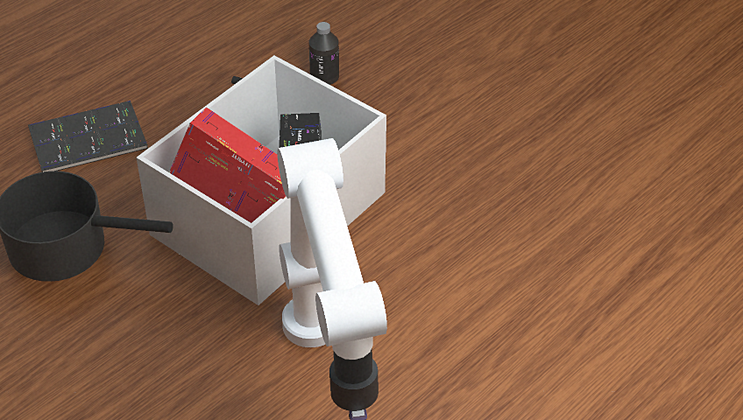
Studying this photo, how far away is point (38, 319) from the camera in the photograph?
8.084 feet

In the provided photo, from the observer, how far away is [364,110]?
2574 mm

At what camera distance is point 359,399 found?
2031 mm

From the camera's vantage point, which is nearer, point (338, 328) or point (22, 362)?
point (338, 328)

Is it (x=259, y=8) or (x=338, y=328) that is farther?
(x=259, y=8)

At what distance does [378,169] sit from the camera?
2.64 meters

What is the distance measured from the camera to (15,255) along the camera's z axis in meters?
2.50

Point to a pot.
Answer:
(57, 218)

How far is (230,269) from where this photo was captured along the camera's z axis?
97.57 inches

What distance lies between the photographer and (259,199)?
2.41m

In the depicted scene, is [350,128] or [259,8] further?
[259,8]

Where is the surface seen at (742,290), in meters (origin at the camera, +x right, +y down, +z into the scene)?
(0.735, 0.159, 2.529)

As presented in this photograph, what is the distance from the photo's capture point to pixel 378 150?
2.60 metres

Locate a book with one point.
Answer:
(87, 136)

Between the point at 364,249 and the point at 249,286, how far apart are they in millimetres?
263

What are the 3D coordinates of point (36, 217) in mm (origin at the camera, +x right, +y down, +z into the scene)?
(-695, 15, 2648)

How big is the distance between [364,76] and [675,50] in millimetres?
752

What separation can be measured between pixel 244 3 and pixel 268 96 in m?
0.53

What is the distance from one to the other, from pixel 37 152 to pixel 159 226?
482 millimetres
